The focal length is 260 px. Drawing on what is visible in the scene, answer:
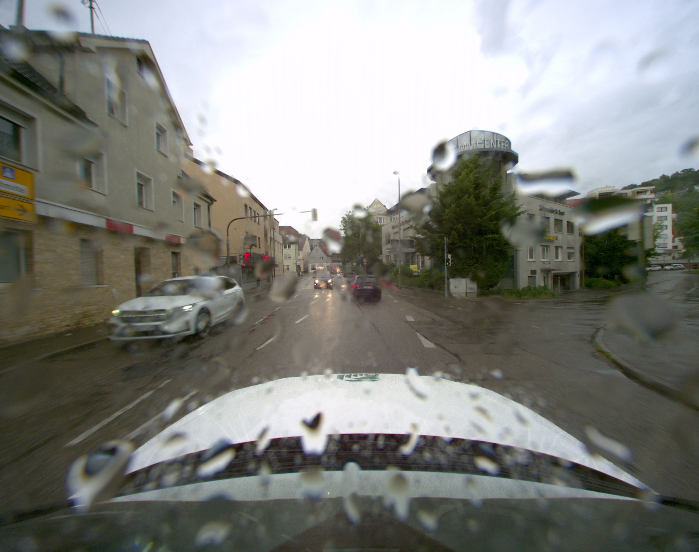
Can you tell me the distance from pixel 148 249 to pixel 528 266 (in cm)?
3059

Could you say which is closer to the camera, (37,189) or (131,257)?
(37,189)

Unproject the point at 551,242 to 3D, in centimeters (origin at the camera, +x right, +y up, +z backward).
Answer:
(2201, 352, -2922)

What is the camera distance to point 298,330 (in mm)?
7082

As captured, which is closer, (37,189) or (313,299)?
(37,189)

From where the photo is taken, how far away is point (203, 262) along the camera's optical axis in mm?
15828

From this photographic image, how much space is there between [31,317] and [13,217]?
8.43 ft

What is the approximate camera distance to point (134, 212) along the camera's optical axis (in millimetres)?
10082

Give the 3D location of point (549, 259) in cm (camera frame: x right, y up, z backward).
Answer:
(2188, 169, -2939)

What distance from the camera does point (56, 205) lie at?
22.8ft

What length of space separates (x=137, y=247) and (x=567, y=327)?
16.7 m

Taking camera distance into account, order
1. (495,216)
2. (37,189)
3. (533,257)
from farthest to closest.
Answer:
(533,257), (495,216), (37,189)

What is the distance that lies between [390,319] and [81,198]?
33.8 ft

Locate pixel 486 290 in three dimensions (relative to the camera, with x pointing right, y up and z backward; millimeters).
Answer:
(11987, -1400, -23656)

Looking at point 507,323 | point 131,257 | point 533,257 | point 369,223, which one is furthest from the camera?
point 369,223

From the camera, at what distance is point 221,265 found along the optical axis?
22.9 metres

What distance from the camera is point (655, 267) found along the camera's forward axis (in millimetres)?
69522

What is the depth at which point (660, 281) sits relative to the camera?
138 feet

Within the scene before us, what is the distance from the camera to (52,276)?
23.6ft

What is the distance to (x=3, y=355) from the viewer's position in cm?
524

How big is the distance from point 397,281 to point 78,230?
21.9 m

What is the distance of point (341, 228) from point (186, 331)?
46.9 m

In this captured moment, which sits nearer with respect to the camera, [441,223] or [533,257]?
[441,223]
